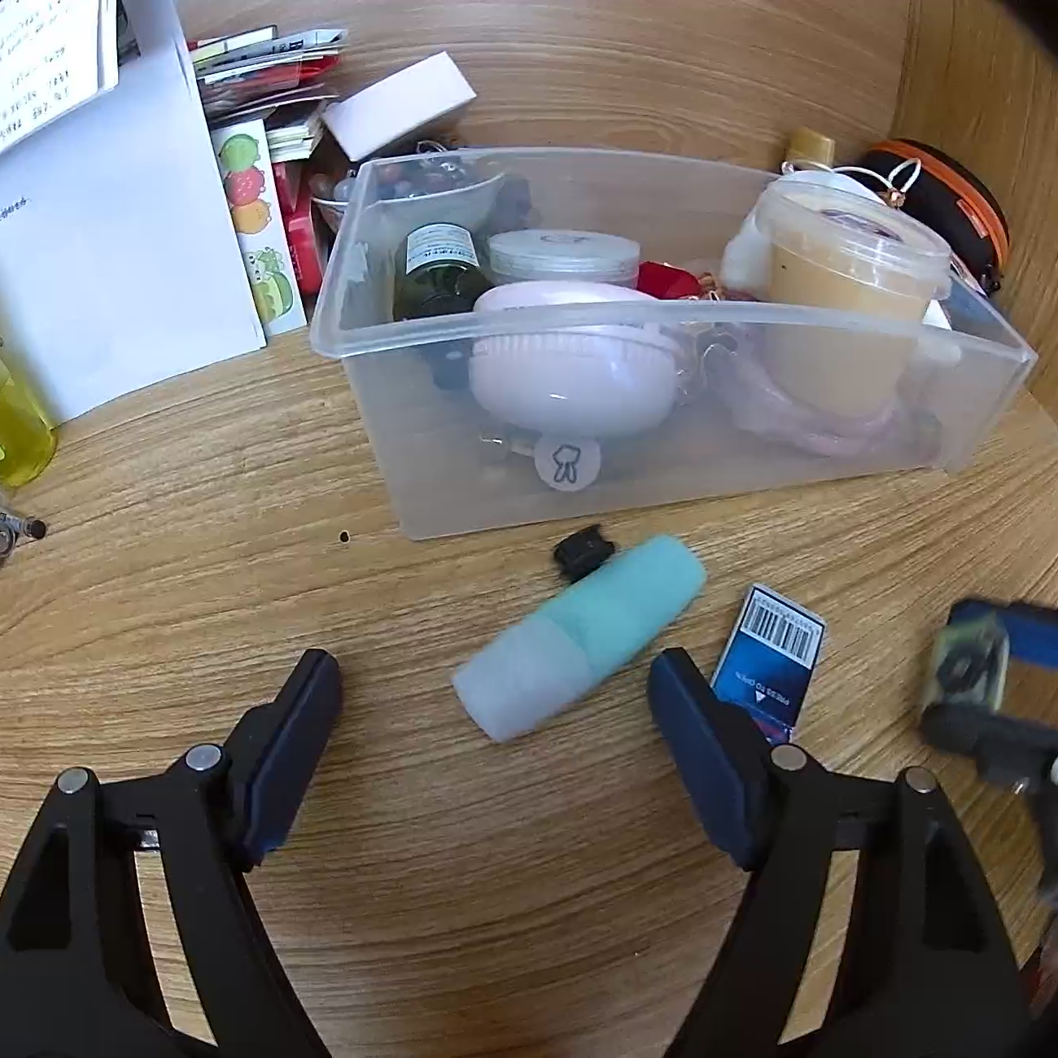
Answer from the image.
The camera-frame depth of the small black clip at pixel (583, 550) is fourteen centimetres.
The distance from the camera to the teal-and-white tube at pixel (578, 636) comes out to eleven centimetres.
